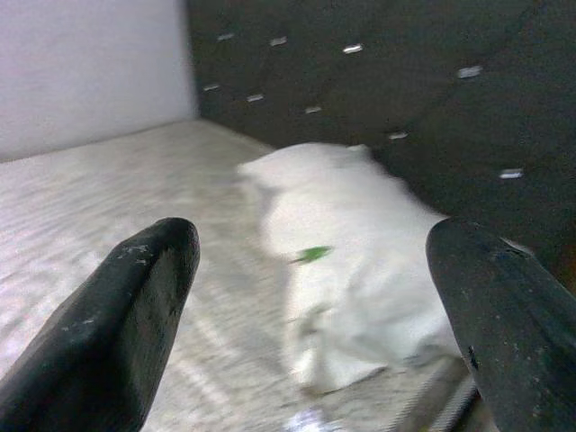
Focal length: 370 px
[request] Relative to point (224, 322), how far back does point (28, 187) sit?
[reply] 39.9 centimetres
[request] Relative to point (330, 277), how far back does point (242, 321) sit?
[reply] 9.3 centimetres
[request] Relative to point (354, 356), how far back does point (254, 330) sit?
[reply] 8.1 centimetres
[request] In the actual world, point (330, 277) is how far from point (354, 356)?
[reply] 11.5 centimetres
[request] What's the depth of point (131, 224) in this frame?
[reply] 86.2 centimetres
